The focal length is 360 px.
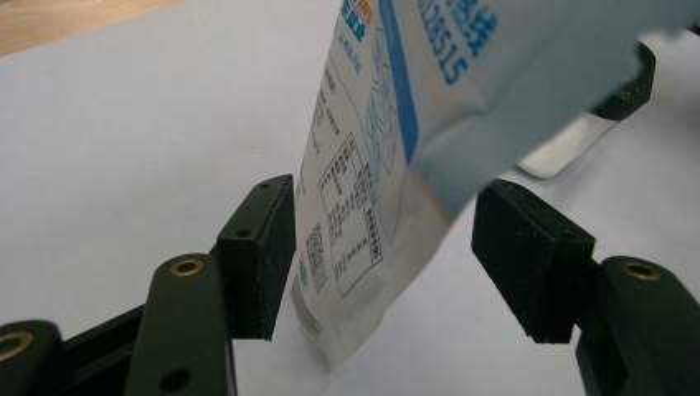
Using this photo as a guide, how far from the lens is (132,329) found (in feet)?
0.221

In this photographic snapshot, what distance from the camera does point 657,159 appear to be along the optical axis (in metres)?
0.298

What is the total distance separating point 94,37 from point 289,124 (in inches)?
6.42

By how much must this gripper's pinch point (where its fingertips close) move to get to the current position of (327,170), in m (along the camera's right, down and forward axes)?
(-0.017, -0.011, 0.002)

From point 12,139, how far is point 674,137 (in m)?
0.498

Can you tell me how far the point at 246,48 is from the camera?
28.4 cm

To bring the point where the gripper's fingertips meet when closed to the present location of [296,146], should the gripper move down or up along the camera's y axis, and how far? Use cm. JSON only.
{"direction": "up", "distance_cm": 3.7}

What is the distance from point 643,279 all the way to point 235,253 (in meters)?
0.078

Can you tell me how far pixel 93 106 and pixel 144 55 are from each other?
58 mm

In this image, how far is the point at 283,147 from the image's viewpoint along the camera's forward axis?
0.777ft

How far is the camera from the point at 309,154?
12.1 centimetres

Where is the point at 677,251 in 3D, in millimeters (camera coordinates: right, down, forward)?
(228, 37, 248)

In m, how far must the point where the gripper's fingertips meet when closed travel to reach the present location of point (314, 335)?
0.087

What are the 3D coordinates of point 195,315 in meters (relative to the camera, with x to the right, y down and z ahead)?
(-0.025, 0.019, 0.058)

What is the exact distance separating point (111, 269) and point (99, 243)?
0.017m

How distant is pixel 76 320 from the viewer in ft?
0.534

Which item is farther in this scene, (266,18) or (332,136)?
(266,18)

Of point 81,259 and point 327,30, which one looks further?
point 327,30

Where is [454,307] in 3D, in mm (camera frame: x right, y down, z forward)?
(58, 61, 198)

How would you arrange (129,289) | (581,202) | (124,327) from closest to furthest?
(124,327) → (129,289) → (581,202)

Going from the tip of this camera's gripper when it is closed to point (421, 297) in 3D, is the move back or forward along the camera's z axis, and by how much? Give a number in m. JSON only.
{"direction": "forward", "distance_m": 0.086}

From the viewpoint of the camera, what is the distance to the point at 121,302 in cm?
17.0

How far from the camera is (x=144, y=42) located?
26.9 cm

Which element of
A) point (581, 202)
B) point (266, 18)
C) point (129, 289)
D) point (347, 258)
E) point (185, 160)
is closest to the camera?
point (347, 258)

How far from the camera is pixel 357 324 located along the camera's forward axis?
10.4 cm

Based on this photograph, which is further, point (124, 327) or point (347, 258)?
point (347, 258)

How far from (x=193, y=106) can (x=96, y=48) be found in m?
0.091
